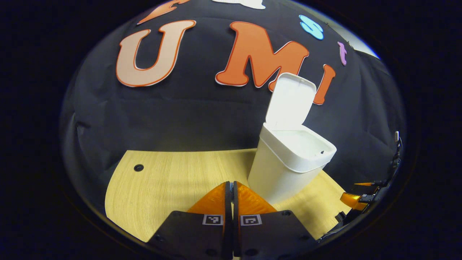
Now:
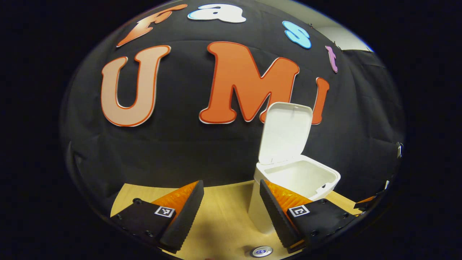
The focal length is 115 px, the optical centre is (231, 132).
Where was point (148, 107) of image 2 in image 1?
[167, 67]
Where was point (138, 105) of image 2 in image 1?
[157, 66]
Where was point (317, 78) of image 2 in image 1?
[325, 65]
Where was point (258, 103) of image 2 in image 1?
[269, 73]
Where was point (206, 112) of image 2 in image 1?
[222, 74]
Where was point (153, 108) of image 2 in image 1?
[172, 68]
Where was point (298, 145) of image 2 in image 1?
[300, 115]
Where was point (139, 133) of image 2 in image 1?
[153, 93]
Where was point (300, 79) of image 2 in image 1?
[308, 61]
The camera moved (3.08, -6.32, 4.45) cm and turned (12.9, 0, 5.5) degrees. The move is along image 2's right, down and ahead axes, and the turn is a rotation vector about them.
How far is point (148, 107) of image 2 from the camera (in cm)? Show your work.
Same point in image 1: (167, 67)
Lens distortion: too large to triangulate
Depth by eye ≈ 29.2 cm
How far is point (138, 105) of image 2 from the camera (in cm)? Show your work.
Same point in image 1: (157, 66)
Lens distortion: too large to triangulate
Depth by eye ≈ 27.7 cm
